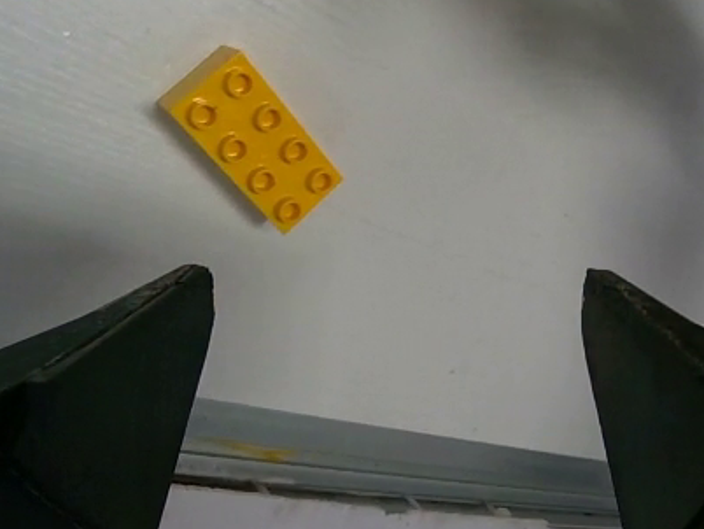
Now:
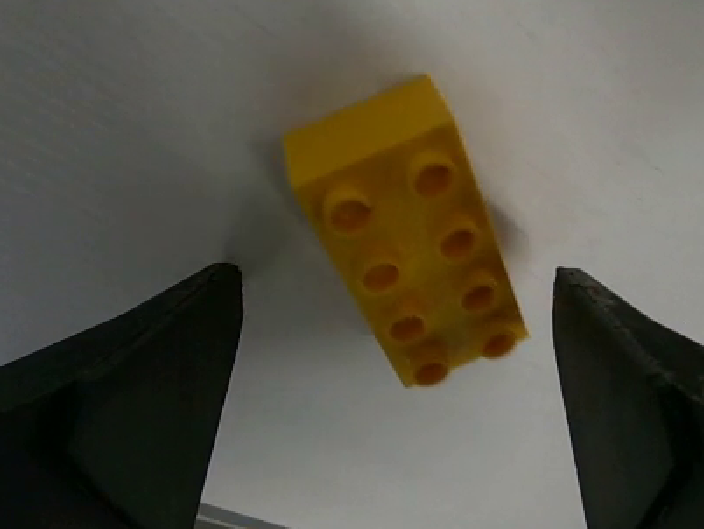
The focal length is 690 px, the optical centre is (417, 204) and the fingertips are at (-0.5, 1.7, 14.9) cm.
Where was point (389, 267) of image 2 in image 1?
[238, 142]
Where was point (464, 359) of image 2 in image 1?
[308, 197]
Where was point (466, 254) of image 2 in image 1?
[280, 126]
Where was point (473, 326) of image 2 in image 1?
[303, 172]
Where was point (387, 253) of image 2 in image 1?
[235, 134]
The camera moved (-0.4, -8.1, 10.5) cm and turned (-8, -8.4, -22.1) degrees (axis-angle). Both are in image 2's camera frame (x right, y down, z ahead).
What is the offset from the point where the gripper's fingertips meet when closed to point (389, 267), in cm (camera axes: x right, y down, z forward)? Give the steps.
Same point in image 1: (238, 142)
Lens distortion: small
Corrected for the turn = (238, 142) rotated by (8, 8.4, 22.1) degrees = (392, 3)
Shift in y = 3 - 267 = -264 px
Pixels from centre = 3 - 204 = -201 px
Depth = (focal length * move down - pixels from centre * move ahead) / shift = (690 * (-8.1) - (-201) * 10.5) / (-264) = (-5589 - (-2110.5)) / (-264) = -3478.5 / (-264) = 13.2 cm
Right of the camera = (x - centre x) * depth / focal length = (389 - 417) * 13.2 / 690 = -0.5 cm
Down from the camera = (y - centre y) * depth / focal length = (267 - 204) * 13.2 / 690 = 1.2 cm
From the fingertips = (right, down, depth) - fingertips = (-0.5, 1.2, 13.2) - (-0.5, 1.7, 14.9) = (0.0, -0.5, -1.7) cm
Would closing now pinch that exact spot? maybe
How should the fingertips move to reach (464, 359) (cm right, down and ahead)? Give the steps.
Same point in image 1: (308, 197)
Lens distortion: small
Corrected for the turn = (308, 197) rotated by (8, 8.4, 22.1) degrees = (436, 81)
Shift in y = 81 - 359 = -278 px
Pixels from centre = 81 - 204 = -123 px
Depth = (focal length * move down - pixels from centre * move ahead) / shift = (690 * (-8.1) - (-123) * 10.5) / (-278) = (-5589 - (-1291.5)) / (-278) = -4297.5 / (-278) = 15.5 cm
Right of the camera = (x - centre x) * depth / focal length = (464 - 417) * 15.5 / 690 = 1.1 cm
Down from the camera = (y - centre y) * depth / focal length = (359 - 204) * 15.5 / 690 = 3.5 cm
From the fingertips = (right, down, depth) - fingertips = (1.1, 3.5, 15.5) - (-0.5, 1.7, 14.9) = (1.6, 1.8, 0.6) cm
Would closing now pinch that exact spot? maybe
